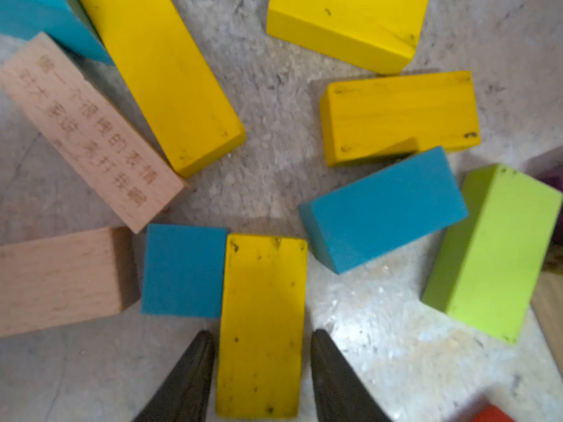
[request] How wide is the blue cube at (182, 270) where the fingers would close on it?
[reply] 2.8 centimetres
